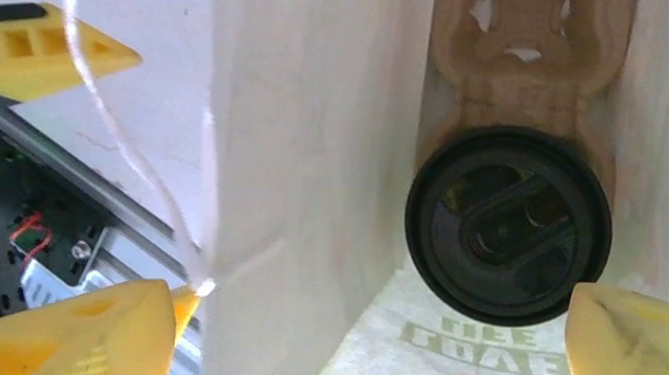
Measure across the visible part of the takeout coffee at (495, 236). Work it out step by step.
True size: about 8.6 cm
Endpoints: (437, 295), (578, 154)
Apparent size = sqrt((578 - 437)^2 + (295 - 154)^2) = 199 px
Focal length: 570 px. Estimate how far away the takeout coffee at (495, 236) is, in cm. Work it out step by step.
Depth = focal length * true size / apparent size = 570 * 8.6 / 199 = 24.6 cm
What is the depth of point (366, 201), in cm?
25.2
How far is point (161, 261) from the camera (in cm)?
43.4
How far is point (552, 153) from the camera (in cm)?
23.9
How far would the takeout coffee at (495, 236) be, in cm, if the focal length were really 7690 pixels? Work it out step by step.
Depth = focal length * true size / apparent size = 7690 * 8.6 / 199 = 332.3 cm
